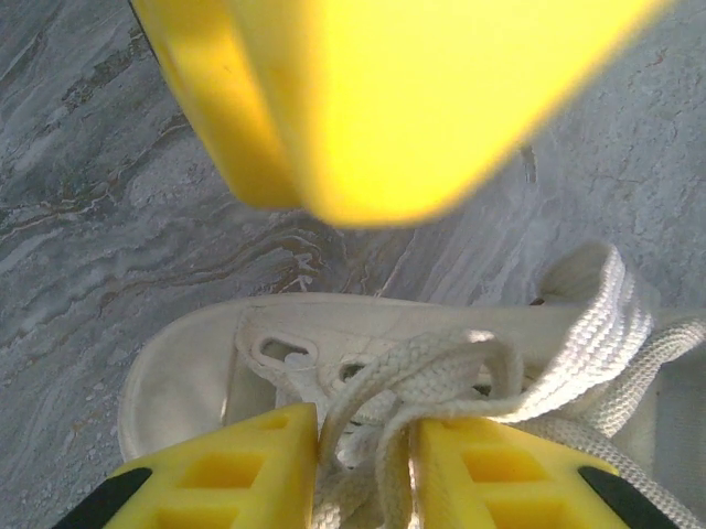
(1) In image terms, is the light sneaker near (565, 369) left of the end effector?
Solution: No.
